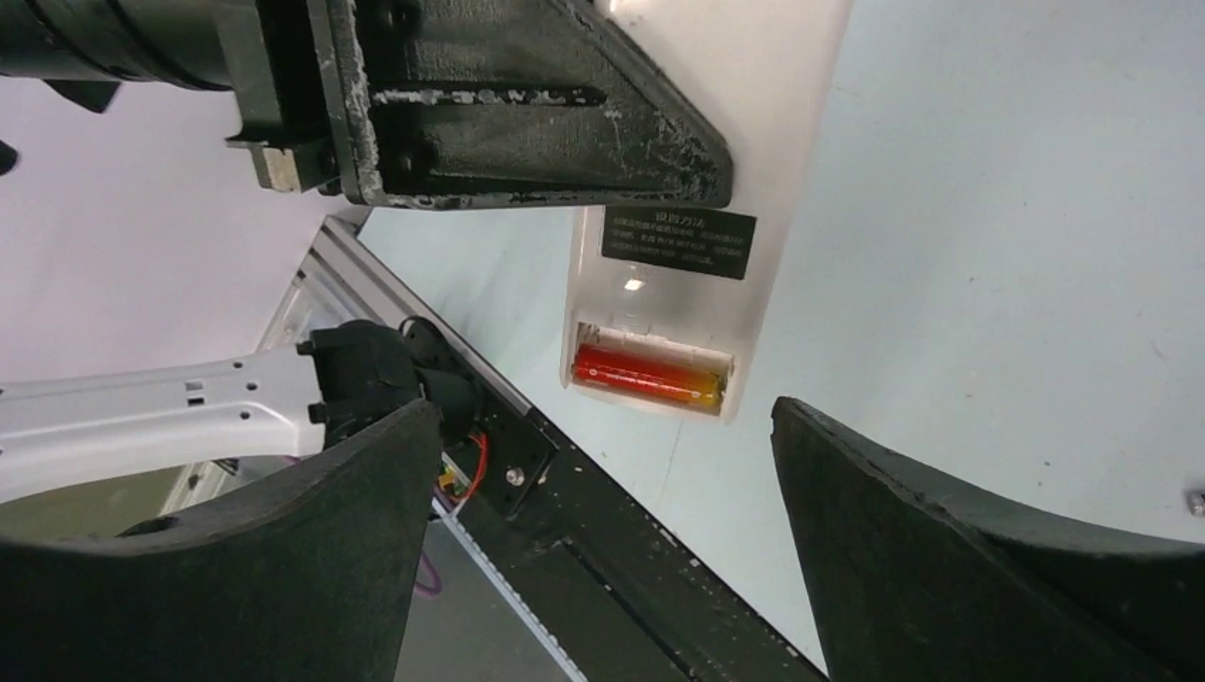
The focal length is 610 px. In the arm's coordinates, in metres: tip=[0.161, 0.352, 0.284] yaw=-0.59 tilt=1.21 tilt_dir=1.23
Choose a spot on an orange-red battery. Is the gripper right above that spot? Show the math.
Orange-red battery: at (684, 384)
Where the gripper would land: (847, 464)
Error right in the image: about 0.005 m (measured in the arm's xy plane; from this camera angle, the point appears left of the landing spot)
Error up in the image: about 0.012 m
Image right, in the arm's axes = (cos(yaw), sin(yaw)) = (cos(-0.59), sin(-0.59)) = (0.831, -0.556)
Image up, in the arm's axes = (-sin(yaw), cos(yaw)) = (0.556, 0.831)
Move = error right * image right + error up * image up = 0.005 * (0.831, -0.556) + 0.012 * (0.556, 0.831) = (0.011, 0.007) m
Goal = tip + move = (0.161, 0.352) + (0.011, 0.007) = (0.172, 0.359) m
Distance to move = sqrt(0.011^2 + 0.007^2) = 0.013 m
Lined up (within 0.02 m)? 0.013 < 0.02, so yes
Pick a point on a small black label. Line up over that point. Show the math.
Small black label: at (696, 240)
Where the gripper would land: (847, 464)
Error right in the image: about 0.024 m (measured in the arm's xy plane; from this camera angle, the point appears left of the landing spot)
Error up in the image: about 0.041 m
Image right, in the arm's axes = (cos(yaw), sin(yaw)) = (cos(-0.59), sin(-0.59)) = (0.831, -0.556)
Image up, in the arm's axes = (-sin(yaw), cos(yaw)) = (0.556, 0.831)
Move = error right * image right + error up * image up = 0.024 * (0.831, -0.556) + 0.041 * (0.556, 0.831) = (0.043, 0.021) m
Goal = tip + move = (0.161, 0.352) + (0.043, 0.021) = (0.204, 0.373) m
Distance to move = sqrt(0.043^2 + 0.021^2) = 0.048 m
Lined up before moving (within 0.02 m)? 0.048 >= 0.02, so no
